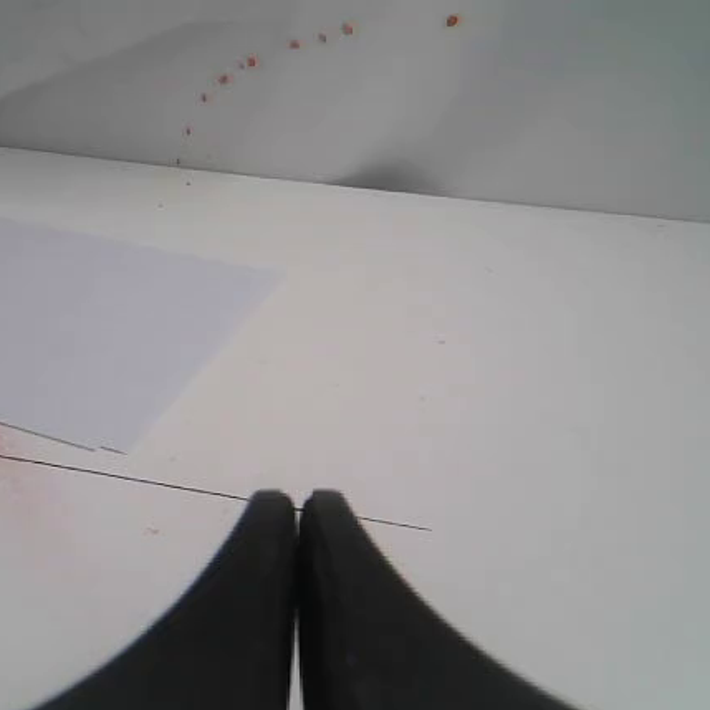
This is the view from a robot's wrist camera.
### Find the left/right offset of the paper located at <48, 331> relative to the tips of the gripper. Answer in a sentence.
Measured left/right from the fingertips, the paper located at <48, 331> sits 5.5 in left.

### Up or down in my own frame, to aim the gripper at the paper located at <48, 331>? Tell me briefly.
Move down.

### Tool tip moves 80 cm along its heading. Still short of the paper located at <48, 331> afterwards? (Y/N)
N

